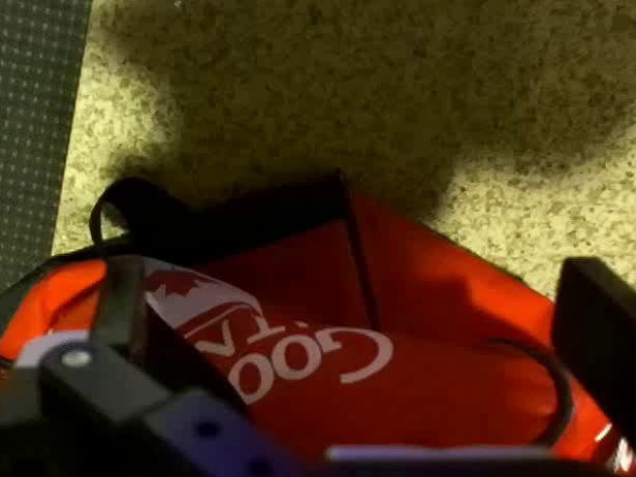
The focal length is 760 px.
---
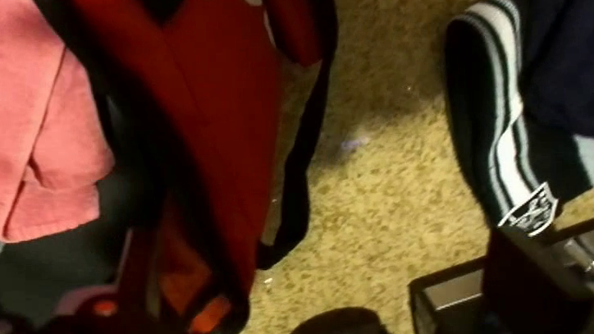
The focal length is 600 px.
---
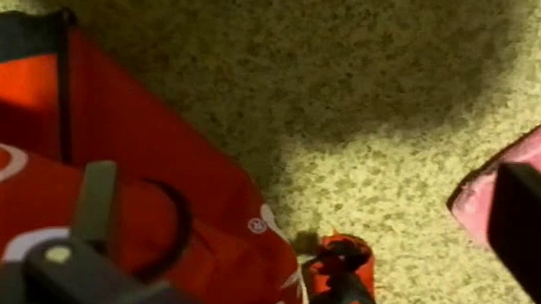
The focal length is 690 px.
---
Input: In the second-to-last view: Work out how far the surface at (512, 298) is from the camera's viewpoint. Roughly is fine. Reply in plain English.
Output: The distance from the camera to the surface at (512, 298) is 6 in.
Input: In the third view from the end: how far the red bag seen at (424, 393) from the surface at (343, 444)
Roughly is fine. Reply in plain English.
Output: As the crow flies, the red bag seen at (424, 393) to the surface at (343, 444) is 1 in.
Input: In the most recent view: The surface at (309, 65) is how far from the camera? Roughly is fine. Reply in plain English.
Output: The distance from the camera to the surface at (309, 65) is 15 in.
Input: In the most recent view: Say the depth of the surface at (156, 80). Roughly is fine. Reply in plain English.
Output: From the lens, the surface at (156, 80) is about 14 in away.
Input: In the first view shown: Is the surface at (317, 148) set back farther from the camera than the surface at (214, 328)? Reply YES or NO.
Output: YES
